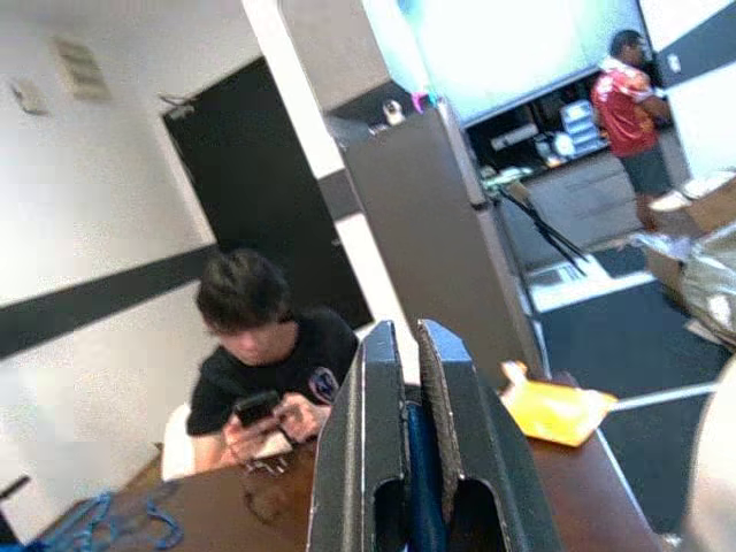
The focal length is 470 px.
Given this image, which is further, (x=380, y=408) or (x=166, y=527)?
(x=166, y=527)

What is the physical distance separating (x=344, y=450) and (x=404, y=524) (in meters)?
0.014

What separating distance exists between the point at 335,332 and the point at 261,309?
0.190m

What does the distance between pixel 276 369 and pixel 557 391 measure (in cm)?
61.9

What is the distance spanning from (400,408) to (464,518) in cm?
2.0

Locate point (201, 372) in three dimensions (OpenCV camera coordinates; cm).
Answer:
(-38.5, 23.4, 106.4)

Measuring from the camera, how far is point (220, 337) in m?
0.959

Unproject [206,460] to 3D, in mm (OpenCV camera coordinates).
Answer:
(-354, 413, 1003)

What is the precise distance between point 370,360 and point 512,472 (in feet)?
0.111

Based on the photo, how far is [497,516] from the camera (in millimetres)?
63

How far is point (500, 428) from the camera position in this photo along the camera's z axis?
0.075 metres

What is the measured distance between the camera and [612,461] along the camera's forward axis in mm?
494

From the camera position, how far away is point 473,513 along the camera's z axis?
6.6 centimetres

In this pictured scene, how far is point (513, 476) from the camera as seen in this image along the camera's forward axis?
6.8 centimetres

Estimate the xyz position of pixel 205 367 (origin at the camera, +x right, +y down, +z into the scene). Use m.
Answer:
(-0.378, 0.224, 1.065)

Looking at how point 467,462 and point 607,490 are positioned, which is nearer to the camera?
point 467,462

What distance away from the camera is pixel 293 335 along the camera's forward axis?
105.8cm

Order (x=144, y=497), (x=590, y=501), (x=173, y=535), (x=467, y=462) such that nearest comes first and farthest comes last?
(x=467, y=462)
(x=590, y=501)
(x=173, y=535)
(x=144, y=497)

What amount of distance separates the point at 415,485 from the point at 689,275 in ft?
5.797

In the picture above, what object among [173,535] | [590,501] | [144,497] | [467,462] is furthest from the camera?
[144,497]

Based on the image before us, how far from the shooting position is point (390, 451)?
0.072 metres

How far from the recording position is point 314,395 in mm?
1033

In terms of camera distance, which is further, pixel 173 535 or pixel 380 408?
pixel 173 535
